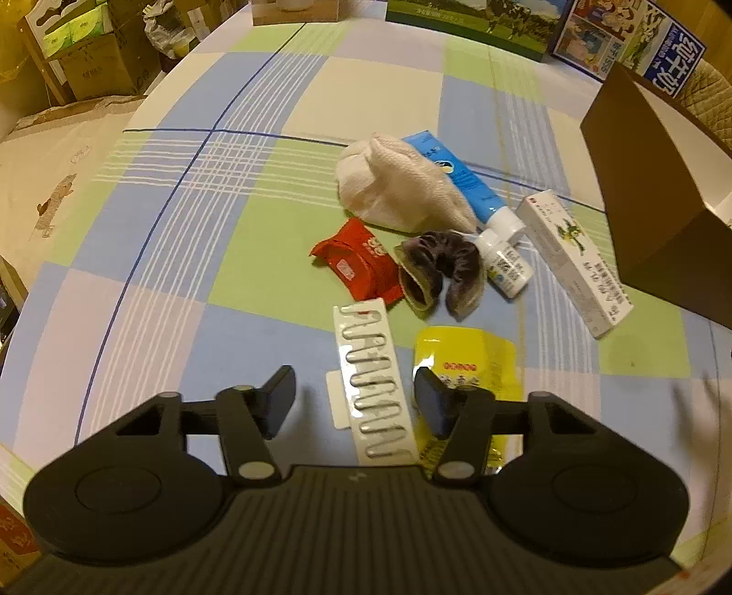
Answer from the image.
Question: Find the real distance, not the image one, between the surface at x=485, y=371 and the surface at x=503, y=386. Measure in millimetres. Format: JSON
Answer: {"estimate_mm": 23}

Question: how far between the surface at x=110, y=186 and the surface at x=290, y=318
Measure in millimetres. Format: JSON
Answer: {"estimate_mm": 234}

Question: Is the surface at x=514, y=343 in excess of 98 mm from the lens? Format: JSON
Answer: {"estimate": true}

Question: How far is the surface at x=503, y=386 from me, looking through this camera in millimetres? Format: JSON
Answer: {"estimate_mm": 196}

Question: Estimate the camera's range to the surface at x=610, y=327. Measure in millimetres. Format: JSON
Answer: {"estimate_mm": 203}

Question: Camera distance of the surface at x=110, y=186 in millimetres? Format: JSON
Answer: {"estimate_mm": 256}

